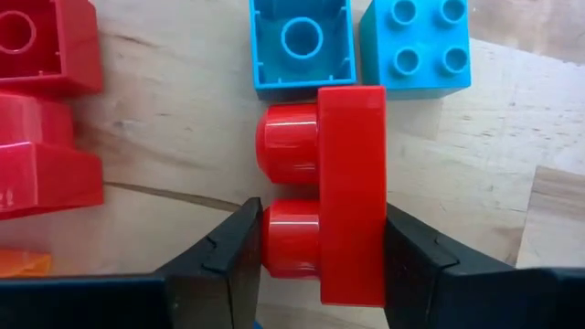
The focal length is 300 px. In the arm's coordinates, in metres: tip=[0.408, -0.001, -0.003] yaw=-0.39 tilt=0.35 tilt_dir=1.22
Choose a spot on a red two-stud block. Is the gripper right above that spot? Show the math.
Red two-stud block: pixel (338, 183)
Spot straight below the gripper: (320, 215)
Error right in the image ≈ 0.003 m
Error up in the image ≈ 0.014 m
Image right, in the arm's axes = (cos(yaw), sin(yaw)) = (cos(-0.39), sin(-0.39)) = (0.925, -0.380)
Image up, in the arm's axes = (-sin(yaw), cos(yaw)) = (0.380, 0.925)
Move = error right × image right + error up × image up = 0.003 × (0.925, -0.380) + 0.014 × (0.380, 0.925) = (0.008, 0.012) m
New position = tip + move = (0.408, -0.001) + (0.008, 0.012) = (0.416, 0.011) m
Length of the move = √(0.008² + 0.012²) = 0.014 m
Lined up (within 0.02 m)? 0.014 < 0.02, so yes
